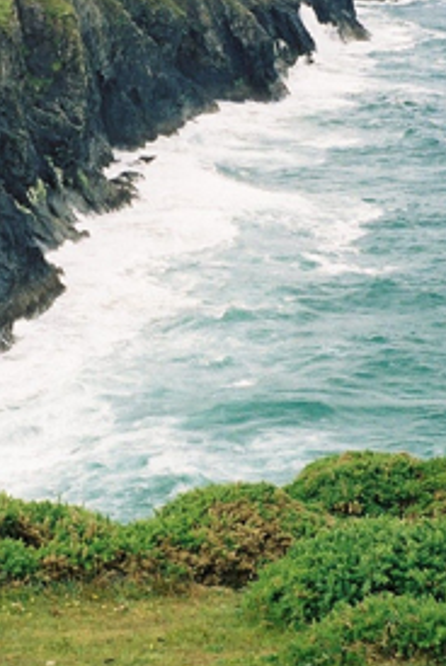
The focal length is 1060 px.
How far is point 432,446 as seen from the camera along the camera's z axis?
32500 millimetres

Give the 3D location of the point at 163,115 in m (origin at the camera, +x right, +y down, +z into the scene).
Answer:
(-3.76, -13.80, 66.12)

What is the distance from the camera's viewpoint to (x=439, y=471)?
80.4 feet

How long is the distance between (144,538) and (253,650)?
4.86 metres

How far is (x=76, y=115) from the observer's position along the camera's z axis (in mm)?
51885

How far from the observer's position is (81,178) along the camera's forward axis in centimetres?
5169

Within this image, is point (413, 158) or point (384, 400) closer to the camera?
point (384, 400)

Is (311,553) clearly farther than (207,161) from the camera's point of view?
No

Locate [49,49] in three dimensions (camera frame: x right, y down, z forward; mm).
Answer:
(-8859, -14451, 52719)

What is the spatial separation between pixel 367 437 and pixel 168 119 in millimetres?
37857

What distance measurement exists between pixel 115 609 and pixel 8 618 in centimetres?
195

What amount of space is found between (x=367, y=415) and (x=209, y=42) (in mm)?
45453

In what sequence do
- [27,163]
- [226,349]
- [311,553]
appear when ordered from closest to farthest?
[311,553], [226,349], [27,163]

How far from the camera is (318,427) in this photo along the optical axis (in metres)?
33.9

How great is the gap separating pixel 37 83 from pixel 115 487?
88.8ft

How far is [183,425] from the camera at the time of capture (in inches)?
1329

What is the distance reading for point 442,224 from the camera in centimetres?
5243

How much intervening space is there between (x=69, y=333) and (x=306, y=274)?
11004mm

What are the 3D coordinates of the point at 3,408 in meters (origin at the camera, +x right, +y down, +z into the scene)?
(-7.08, 2.38, 34.61)

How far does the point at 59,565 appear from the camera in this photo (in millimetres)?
20506

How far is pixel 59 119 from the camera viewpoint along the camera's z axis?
5064 centimetres

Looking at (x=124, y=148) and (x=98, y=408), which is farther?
(x=124, y=148)

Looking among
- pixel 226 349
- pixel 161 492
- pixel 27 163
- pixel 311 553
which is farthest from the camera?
pixel 27 163
